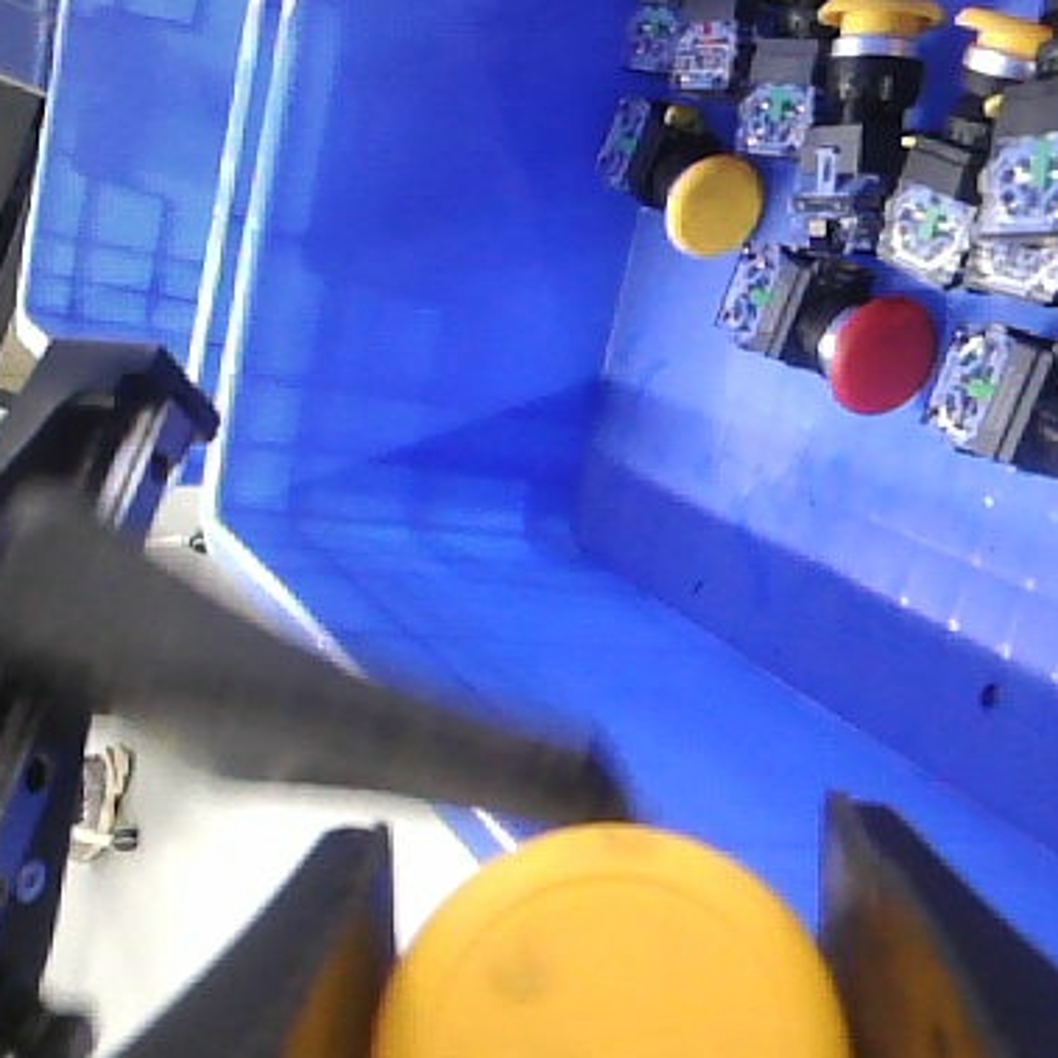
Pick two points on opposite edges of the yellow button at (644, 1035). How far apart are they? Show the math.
True span: about 3.3 cm
Opposite edges: (378, 1035), (844, 1035)
Span in pixels = 844 - 378 = 466 px
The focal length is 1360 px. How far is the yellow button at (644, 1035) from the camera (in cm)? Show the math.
Depth = focal length * true span / span in pixels = 1360 * 3.3 / 466 = 9.6 cm
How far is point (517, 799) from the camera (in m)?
0.14
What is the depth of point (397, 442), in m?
0.53
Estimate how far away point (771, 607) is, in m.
0.46
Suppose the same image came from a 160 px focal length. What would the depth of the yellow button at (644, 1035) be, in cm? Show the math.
Depth = focal length * true span / span in pixels = 160 * 3.3 / 466 = 1.1 cm
